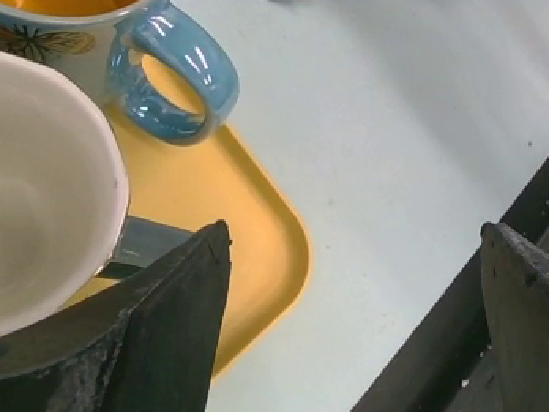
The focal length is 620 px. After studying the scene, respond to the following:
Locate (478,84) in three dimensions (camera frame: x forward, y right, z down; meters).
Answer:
(0.397, 0.137, -0.082)

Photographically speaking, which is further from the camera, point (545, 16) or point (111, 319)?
point (545, 16)

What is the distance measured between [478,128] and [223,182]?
0.589ft

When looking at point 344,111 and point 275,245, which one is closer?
point 275,245

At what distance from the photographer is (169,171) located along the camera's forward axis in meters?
0.309

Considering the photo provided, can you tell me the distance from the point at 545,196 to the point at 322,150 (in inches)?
6.99

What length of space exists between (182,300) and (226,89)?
126 millimetres

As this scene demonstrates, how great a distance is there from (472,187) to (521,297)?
284 mm

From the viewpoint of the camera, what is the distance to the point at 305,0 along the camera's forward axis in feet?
1.156

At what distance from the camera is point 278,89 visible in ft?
1.122

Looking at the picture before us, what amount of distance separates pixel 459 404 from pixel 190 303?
0.879ft

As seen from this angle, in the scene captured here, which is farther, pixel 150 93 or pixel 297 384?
pixel 297 384

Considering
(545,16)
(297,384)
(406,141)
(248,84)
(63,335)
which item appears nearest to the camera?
(63,335)

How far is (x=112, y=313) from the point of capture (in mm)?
97

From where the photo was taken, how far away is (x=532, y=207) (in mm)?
404

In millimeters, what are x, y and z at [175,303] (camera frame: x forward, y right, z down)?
(113, -17, 17)

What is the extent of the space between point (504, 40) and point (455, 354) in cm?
22.0

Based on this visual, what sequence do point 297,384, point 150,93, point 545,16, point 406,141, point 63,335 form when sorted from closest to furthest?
1. point 63,335
2. point 150,93
3. point 297,384
4. point 406,141
5. point 545,16

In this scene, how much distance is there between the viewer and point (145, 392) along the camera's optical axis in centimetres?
9.9

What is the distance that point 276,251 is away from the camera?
1.046 ft

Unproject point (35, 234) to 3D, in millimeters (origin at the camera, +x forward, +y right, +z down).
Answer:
(274, -99, 11)

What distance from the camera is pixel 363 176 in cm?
35.1

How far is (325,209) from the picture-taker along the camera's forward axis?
1.111 ft
